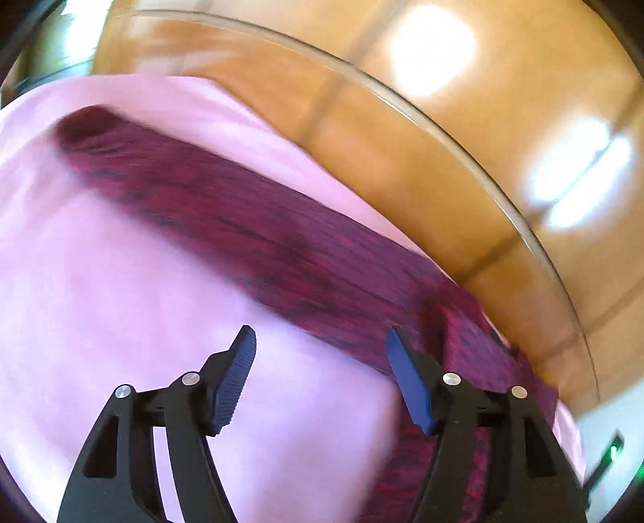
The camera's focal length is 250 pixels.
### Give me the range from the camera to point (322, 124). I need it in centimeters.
34.5 cm.

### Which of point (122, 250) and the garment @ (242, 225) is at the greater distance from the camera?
The garment @ (242, 225).

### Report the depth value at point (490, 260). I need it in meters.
0.365 m.

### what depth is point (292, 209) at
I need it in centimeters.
22.3 cm.

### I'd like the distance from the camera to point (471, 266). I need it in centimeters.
38.6 cm.

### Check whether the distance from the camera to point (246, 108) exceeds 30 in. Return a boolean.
False

